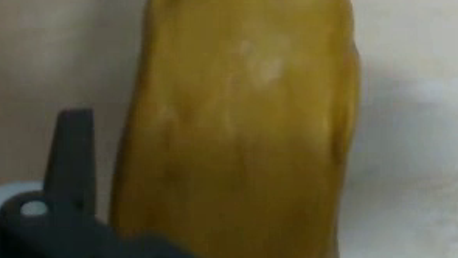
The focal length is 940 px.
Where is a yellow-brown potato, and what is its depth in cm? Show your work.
Pixel: (246, 106)
Edges: (132, 102), (352, 129)
Size in the image = sqrt((352 - 132)^2 + (129 - 102)^2) = 222 px
True size: about 4.9 cm
Distance from the camera = focal length * true size / size in the image = 940 * 4.9 / 222 = 20.7 cm
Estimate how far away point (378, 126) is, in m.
0.241
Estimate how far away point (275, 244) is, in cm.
19.9
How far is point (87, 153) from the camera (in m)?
0.164
